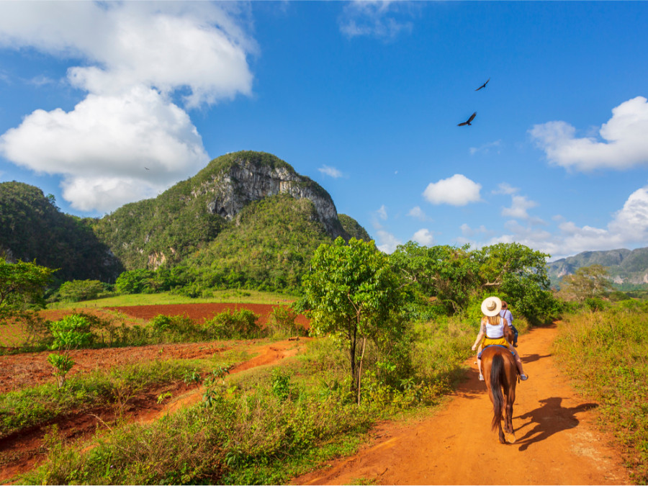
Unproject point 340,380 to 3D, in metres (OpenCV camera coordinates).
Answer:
(0.44, 3.55, 7.53)

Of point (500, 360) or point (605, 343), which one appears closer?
point (500, 360)

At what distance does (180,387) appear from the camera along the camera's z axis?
9.42 m

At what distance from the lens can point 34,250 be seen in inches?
3034

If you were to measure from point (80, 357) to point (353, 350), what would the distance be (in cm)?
1204

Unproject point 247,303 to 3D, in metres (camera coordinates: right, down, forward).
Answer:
(-11.05, 8.71, 41.97)

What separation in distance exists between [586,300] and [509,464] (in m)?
27.6

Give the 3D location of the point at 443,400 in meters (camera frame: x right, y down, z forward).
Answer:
(2.70, 3.57, 6.59)

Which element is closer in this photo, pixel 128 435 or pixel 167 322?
pixel 128 435

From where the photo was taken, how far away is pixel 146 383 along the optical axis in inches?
359

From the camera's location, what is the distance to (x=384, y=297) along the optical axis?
6.49 meters

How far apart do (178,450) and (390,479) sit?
2.89 m

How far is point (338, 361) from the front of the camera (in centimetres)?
902

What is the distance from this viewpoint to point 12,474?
192 inches

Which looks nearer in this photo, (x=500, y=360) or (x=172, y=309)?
(x=500, y=360)

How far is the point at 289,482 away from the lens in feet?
12.7

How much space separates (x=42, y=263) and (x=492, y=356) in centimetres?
10520

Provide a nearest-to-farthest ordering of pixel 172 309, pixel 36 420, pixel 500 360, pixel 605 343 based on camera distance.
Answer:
pixel 500 360
pixel 36 420
pixel 605 343
pixel 172 309

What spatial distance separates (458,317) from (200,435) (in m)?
16.0

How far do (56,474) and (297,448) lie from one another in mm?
3095

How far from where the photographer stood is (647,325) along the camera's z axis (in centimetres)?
836

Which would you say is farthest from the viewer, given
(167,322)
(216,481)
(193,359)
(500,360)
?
(167,322)

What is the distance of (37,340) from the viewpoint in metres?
14.4
